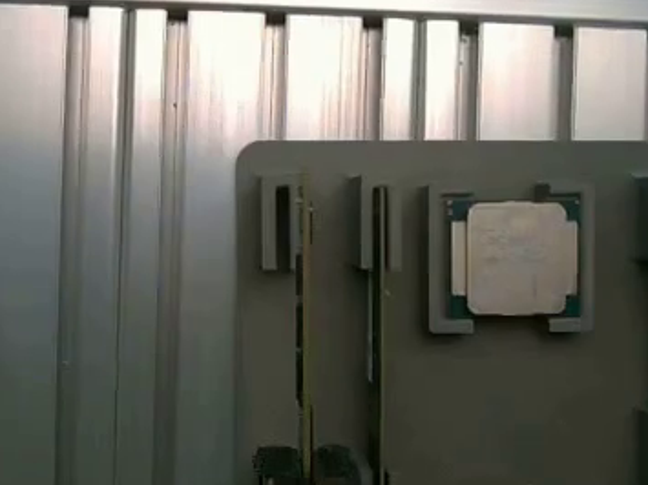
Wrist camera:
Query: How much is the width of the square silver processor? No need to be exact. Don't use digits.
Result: two inches
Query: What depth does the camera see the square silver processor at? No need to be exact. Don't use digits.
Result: eleven inches
